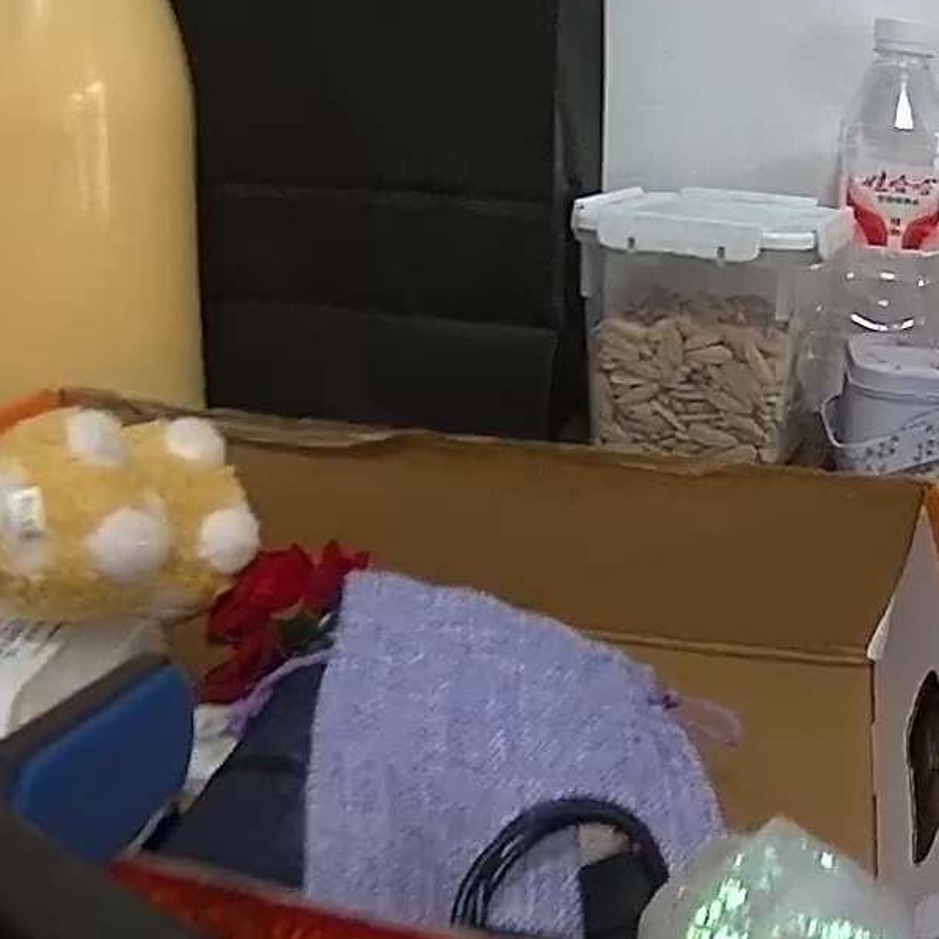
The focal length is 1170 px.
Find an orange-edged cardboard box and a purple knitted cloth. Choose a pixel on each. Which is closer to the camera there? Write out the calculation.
Orange-edged cardboard box: pixel (823, 606), depth ~ 38.3 cm
Purple knitted cloth: pixel (457, 713), depth ~ 27.6 cm
Compare the depths: 27.6 < 38.3
Closer to the camera: purple knitted cloth
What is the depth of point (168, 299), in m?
0.525
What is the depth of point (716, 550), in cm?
38.4
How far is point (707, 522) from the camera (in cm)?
38.2
